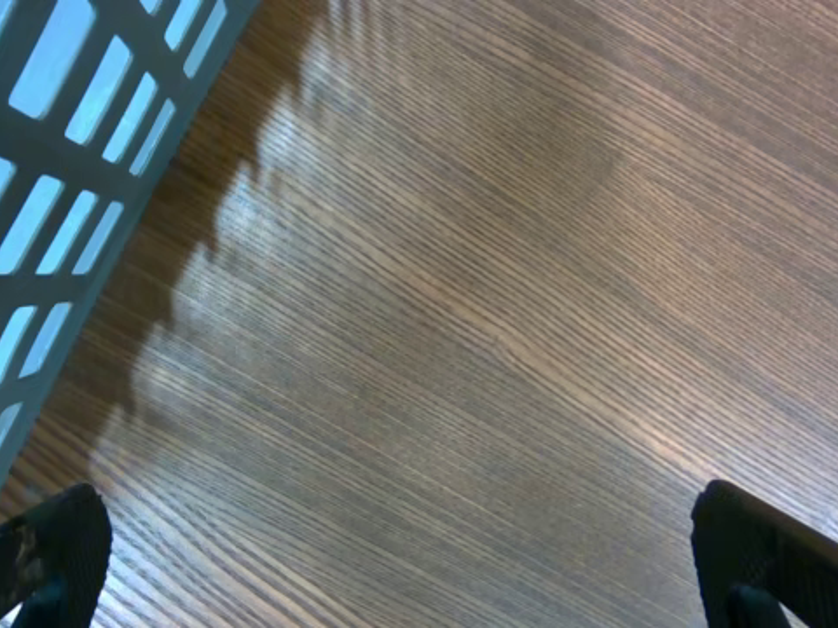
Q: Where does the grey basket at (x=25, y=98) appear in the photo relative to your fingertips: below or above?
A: In the photo, the grey basket at (x=25, y=98) is above the fingertips.
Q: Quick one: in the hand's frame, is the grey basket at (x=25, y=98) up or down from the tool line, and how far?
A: You'd move 0.060 m up.
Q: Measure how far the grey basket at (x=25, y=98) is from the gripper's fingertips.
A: Looks like 0.127 m.
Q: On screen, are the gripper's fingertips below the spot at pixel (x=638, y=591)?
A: No.
